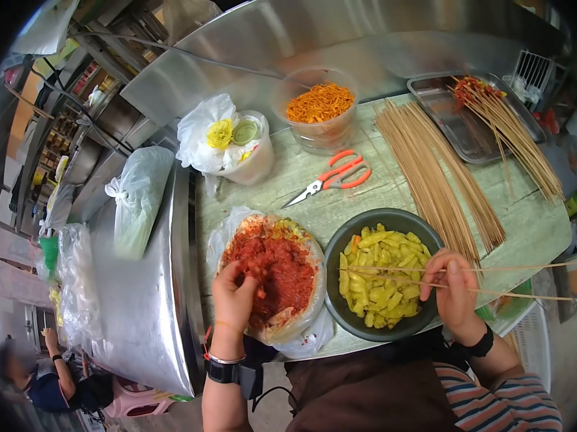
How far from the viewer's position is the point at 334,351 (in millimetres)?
344

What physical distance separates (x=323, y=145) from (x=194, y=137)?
28.5 cm

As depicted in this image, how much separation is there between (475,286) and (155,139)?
2.384ft

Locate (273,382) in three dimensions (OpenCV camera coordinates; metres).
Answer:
(-0.083, 0.801, 0.849)

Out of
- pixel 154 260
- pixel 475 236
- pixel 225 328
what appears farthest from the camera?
pixel 154 260

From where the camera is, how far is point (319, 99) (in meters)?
0.41

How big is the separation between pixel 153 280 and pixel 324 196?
16.02 inches

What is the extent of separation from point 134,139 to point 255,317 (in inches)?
20.01

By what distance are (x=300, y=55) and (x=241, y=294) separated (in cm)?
56.3

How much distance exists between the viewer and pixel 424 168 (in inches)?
15.61

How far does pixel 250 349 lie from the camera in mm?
357

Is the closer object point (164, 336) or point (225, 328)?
point (225, 328)

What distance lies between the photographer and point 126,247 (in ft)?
1.33

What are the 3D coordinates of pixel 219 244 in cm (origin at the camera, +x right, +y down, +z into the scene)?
(-14.9, 6.0, 46.2)

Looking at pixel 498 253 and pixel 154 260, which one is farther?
pixel 154 260

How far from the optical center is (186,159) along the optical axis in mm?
414

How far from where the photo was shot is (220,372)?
257 millimetres

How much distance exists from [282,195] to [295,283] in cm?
20.2

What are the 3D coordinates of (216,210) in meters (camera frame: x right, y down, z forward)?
(-0.186, -0.016, 0.551)

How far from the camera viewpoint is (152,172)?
418 mm

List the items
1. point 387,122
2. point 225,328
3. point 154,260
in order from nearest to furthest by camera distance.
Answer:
point 225,328 < point 154,260 < point 387,122

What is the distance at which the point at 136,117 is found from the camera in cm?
44.8
